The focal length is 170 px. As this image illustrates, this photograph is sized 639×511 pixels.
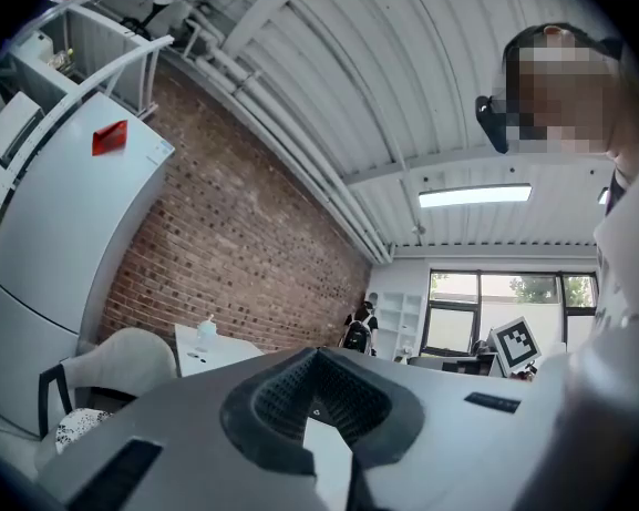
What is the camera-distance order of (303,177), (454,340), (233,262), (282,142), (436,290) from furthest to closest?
1. (436,290)
2. (454,340)
3. (303,177)
4. (282,142)
5. (233,262)

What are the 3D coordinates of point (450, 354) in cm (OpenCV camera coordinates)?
(227.7, 166.5, 219.4)

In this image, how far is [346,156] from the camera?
6.265ft

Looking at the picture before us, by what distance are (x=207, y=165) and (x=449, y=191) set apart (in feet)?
7.33

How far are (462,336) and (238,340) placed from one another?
3418 millimetres

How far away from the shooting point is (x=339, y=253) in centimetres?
257.0

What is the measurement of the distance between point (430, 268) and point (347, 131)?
2782mm

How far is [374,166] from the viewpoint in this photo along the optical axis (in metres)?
1.92

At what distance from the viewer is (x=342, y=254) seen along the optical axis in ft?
8.68

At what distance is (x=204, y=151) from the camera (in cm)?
111.8

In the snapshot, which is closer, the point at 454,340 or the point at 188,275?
the point at 188,275

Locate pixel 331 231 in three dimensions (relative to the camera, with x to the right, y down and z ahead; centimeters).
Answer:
(17.8, -35.7, 242.8)

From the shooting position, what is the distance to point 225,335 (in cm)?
123.0

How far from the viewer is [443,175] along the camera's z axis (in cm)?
164.0

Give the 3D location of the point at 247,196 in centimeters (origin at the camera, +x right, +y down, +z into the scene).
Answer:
(-66.3, -55.3, 144.9)

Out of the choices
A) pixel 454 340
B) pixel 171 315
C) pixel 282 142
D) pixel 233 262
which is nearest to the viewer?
pixel 171 315

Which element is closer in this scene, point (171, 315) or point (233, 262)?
point (171, 315)

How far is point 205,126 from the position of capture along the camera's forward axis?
3.590 feet

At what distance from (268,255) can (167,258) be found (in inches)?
34.74

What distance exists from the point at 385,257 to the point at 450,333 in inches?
72.50

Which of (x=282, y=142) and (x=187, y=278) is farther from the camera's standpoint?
(x=282, y=142)

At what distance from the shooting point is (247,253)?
144.6 cm

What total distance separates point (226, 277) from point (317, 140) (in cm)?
178.9
